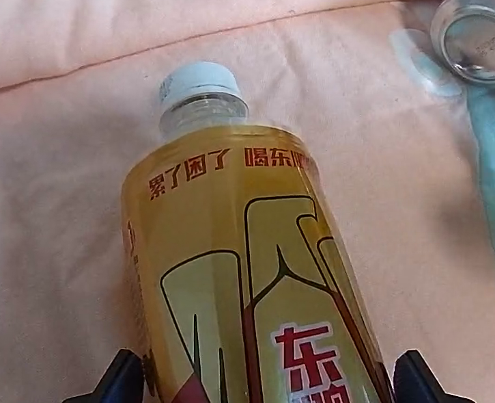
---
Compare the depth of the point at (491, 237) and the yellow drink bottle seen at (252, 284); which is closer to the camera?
The yellow drink bottle seen at (252, 284).
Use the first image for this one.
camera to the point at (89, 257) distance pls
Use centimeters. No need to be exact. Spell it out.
Fifteen centimetres.
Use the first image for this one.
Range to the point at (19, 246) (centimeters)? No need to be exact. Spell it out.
Fifteen centimetres.
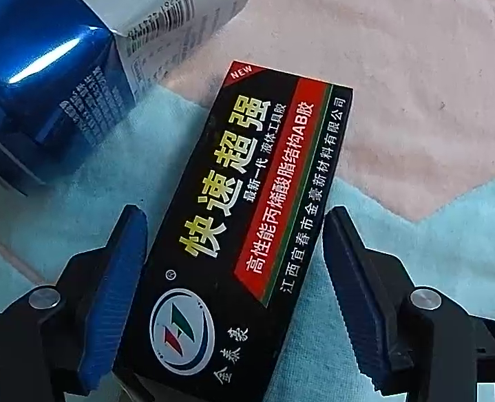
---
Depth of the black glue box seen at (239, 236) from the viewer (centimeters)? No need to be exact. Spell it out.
Twelve centimetres.
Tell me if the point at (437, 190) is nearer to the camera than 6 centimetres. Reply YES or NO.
NO.
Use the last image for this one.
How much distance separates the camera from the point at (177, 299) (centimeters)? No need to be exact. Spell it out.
Eleven centimetres.
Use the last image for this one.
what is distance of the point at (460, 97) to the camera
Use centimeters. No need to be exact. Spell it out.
Sixteen centimetres.
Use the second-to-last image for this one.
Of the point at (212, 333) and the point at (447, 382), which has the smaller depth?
The point at (212, 333).
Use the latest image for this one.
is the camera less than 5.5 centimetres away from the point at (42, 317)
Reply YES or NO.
NO.
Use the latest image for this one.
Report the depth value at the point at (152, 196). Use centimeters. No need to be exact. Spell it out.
Fourteen centimetres.
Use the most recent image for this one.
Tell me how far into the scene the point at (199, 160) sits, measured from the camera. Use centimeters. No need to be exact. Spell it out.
Thirteen centimetres.
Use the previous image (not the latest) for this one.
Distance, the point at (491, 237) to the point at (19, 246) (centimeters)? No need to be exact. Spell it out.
Twenty-two centimetres.
